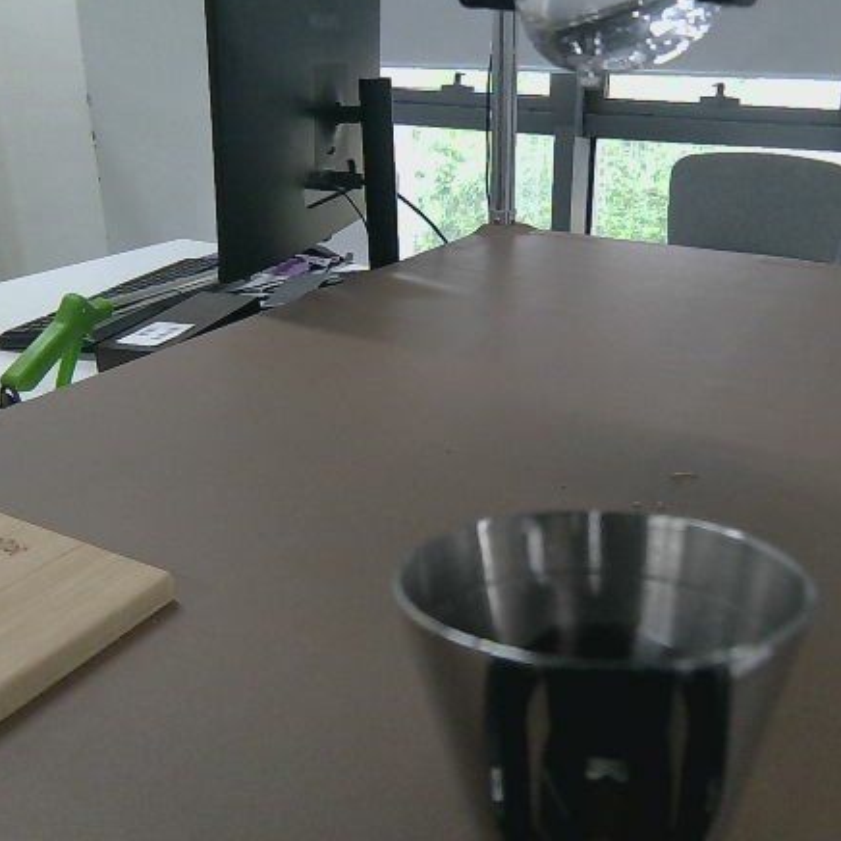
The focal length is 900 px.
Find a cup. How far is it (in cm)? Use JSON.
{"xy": [645, 604], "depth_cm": 17.0}
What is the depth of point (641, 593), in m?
0.17
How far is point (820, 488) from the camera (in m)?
0.61
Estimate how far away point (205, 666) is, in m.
0.43
